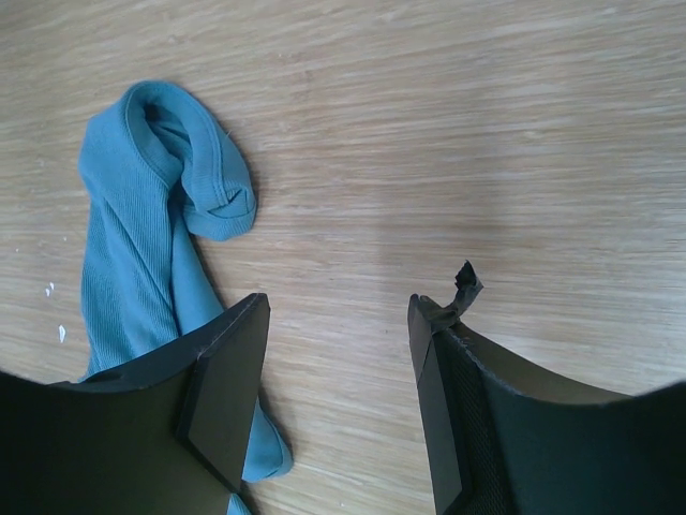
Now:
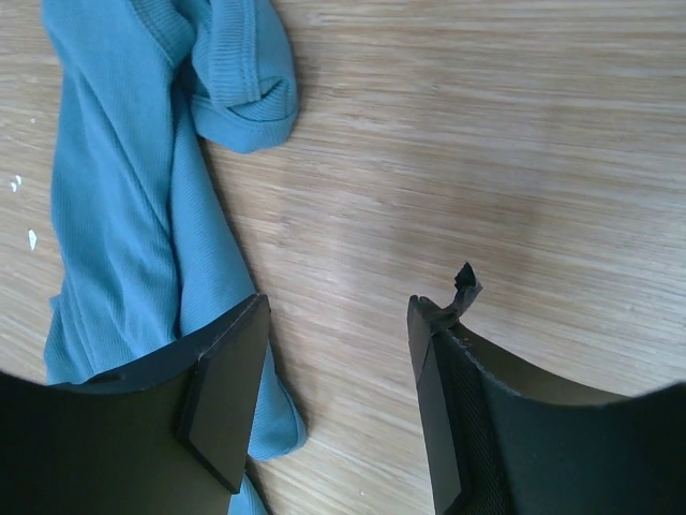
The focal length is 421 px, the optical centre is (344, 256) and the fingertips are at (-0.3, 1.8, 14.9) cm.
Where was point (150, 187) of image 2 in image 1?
[156, 274]
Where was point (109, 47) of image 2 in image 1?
[124, 181]
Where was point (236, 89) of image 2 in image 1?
[211, 199]
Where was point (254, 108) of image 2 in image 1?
[225, 210]
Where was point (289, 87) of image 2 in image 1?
[247, 192]
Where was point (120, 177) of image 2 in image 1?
[134, 270]
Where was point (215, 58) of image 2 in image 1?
[196, 181]
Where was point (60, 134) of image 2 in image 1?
[88, 245]
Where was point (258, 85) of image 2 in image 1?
[225, 194]
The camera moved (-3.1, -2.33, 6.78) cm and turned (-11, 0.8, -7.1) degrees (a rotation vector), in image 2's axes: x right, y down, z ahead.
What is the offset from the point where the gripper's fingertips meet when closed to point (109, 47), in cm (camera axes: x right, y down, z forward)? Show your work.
Match in image 1: (124, 181)
Lens distortion: small, but there's too little parallax to triangulate reliably
Depth by eye ≈ 18.4 cm
Right of the camera ≈ -10.4 cm
Down from the camera ≈ -9.3 cm
Offset = (right, down, depth) - fingertips = (-10.4, -9.3, 18.4) - (-0.3, 1.8, 14.9) = (-10.1, -11.1, 3.5) cm
Between the fingers? no
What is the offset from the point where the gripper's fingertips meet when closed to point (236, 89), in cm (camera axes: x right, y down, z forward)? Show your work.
Match in image 1: (211, 199)
Lens distortion: small
With the camera's turn undone = (211, 199) rotated by (11, -0.8, 7.1) degrees = (211, 95)
Shift in x = 211 - 236 = -25 px
Pixels from centre = 211 - 344 = -133 px
Depth = (focal length * move right - pixels from centre * move ahead) / shift = (421 * (-3.1) - (-133) * 6.78) / (-25) = (-1305.1 - (-901.74)) / (-25) = -403.36 / (-25) = 16.1 cm
Right of the camera = (x - centre x) * depth / focal length = (236 - 344) * 16.1 / 421 = -4.1 cm
Down from the camera = (y - centre y) * depth / focal length = (89 - 256) * 16.1 / 421 = -6.4 cm
Offset = (right, down, depth) - fingertips = (-4.1, -6.4, 16.1) - (-0.3, 1.8, 14.9) = (-3.8, -8.2, 1.2) cm
Between the fingers? no
